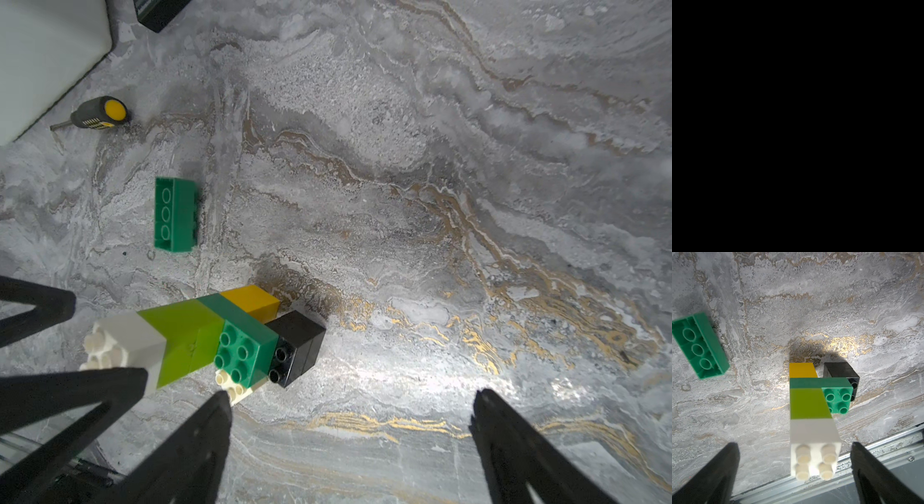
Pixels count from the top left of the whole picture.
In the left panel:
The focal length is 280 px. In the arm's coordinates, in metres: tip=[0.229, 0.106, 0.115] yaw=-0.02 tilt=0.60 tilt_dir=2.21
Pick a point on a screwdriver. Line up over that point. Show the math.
Screwdriver: pixel (95, 114)
Going straight down, the gripper lands at: (418, 325)
Gap right in the picture ≈ -0.335 m
Gap up in the picture ≈ 0.178 m
Picture right, in the arm's axes = (cos(yaw), sin(yaw)) = (cos(-0.02), sin(-0.02)) = (1.000, -0.020)
Picture up, in the arm's axes = (-sin(yaw), cos(yaw)) = (0.020, 1.000)
Move = gap right × picture right + gap up × picture up = -0.335 × (1.000, -0.020) + 0.178 × (0.020, 1.000) = (-0.331, 0.185) m
Goal = tip + move = (0.229, 0.106) + (-0.331, 0.185) = (-0.102, 0.291) m
Distance to move = √((-0.331)² + 0.185²) = 0.379 m
Lined up already (within 0.02 m)? 0.379 ≥ 0.02, so no
